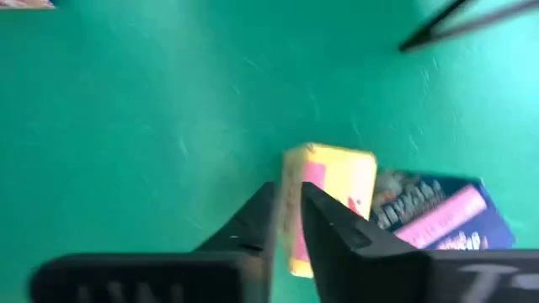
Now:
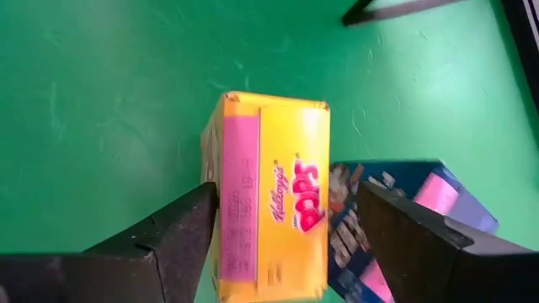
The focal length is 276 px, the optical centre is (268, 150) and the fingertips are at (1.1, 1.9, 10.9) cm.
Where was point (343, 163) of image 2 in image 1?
[402, 171]
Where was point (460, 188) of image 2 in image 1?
[488, 202]
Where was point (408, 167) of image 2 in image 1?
[450, 180]
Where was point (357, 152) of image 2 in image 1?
[414, 163]
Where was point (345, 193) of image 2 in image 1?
[400, 190]
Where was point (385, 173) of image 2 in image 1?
[435, 181]
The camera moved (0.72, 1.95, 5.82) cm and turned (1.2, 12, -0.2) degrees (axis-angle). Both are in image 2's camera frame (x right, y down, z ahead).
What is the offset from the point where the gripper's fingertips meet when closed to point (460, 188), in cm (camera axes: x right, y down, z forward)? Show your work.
In image 1: (488, 202)
Lens distortion: small
Corrected for the turn = (488, 202) rotated by (-1.2, -12, 0.2) degrees = (406, 202)
Disparity in x = 406 - 460 = -54 px
Pixels from centre = 406 - 268 = 138 px
Depth = (focal length × move right - pixels from centre × move ahead) / disparity = (276 × 0.72 - 138 × 5.82) / (-54) = (198.72 - 803.16) / (-54) = -604.44 / (-54) = 11.2 cm
Right of the camera = (x - centre x) × depth / focal length = (460 - 268) × 11.2 / 276 = 7.8 cm
Down from the camera = (y - centre y) × depth / focal length = (188 - 150) × 11.2 / 276 = 1.5 cm
From the fingertips = (right, down, depth) - fingertips = (7.8, 1.5, 11.2) - (1.1, 1.9, 10.9) = (6.7, -0.4, 0.3) cm
Between the fingers? no
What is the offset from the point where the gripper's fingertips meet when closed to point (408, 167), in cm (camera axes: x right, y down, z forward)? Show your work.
In image 1: (450, 180)
Lens distortion: small
Corrected for the turn = (450, 180) rotated by (-1.2, -12, 0.2) degrees = (376, 183)
Disparity in x = 376 - 408 = -32 px
Pixels from centre = 376 - 268 = 108 px
Depth = (focal length × move right - pixels from centre × move ahead) / disparity = (276 × 0.72 - 108 × 5.82) / (-32) = (198.72 - 628.56) / (-32) = -429.84 / (-32) = 13.4 cm
Right of the camera = (x - centre x) × depth / focal length = (408 - 268) × 13.4 / 276 = 6.8 cm
Down from the camera = (y - centre y) × depth / focal length = (167 - 150) × 13.4 / 276 = 0.8 cm
From the fingertips = (right, down, depth) - fingertips = (6.8, 0.8, 13.4) - (1.1, 1.9, 10.9) = (5.7, -1.1, 2.5) cm
Between the fingers? no
